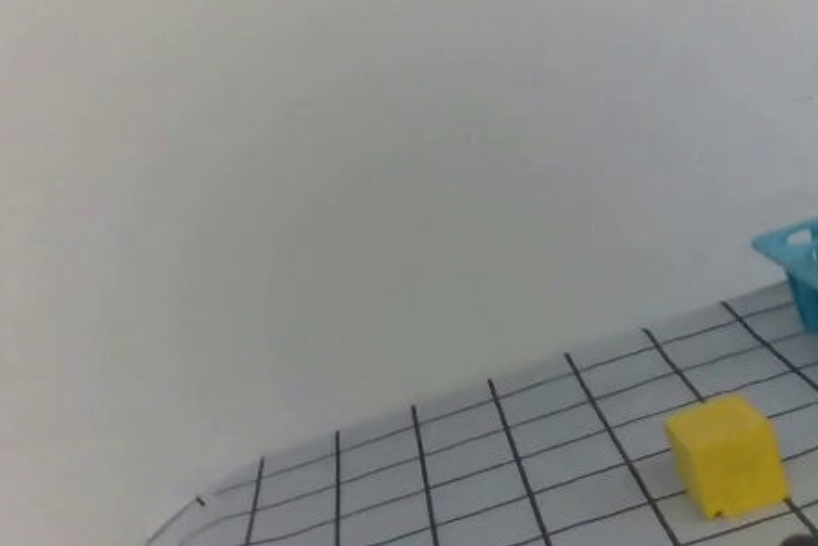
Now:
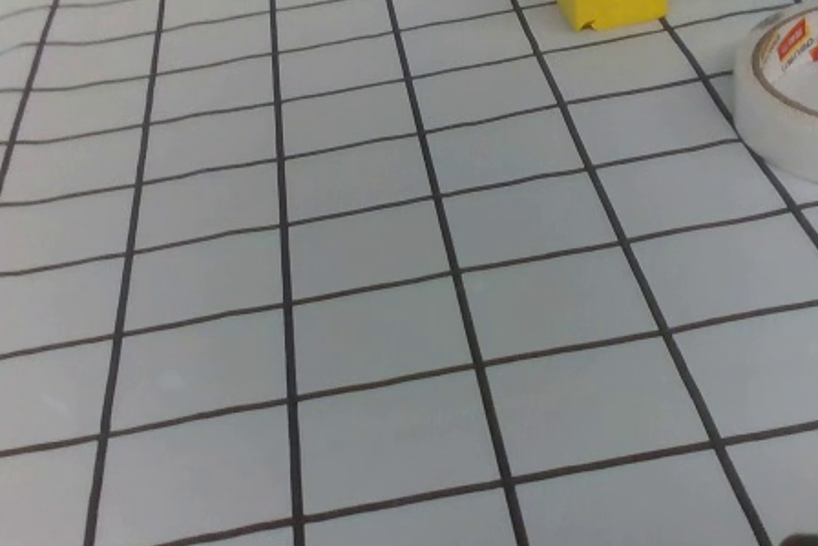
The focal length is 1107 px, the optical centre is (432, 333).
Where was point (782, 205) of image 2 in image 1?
out of view
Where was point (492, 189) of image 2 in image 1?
out of view
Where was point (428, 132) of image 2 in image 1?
out of view
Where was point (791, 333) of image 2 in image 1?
out of view
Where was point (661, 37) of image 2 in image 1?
[790, 519]
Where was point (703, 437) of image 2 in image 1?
out of view
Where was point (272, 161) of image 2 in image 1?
out of view
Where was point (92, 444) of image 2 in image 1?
out of view
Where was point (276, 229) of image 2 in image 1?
out of view
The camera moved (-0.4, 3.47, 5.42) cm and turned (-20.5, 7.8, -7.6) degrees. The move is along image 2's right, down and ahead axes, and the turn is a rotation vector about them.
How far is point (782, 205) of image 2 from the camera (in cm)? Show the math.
Same point in image 1: out of view, so can't triangulate
Depth by eye ≈ 33.2 cm
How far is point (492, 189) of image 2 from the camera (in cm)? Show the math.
Same point in image 1: out of view, so can't triangulate
Depth by eye ≈ 36.0 cm
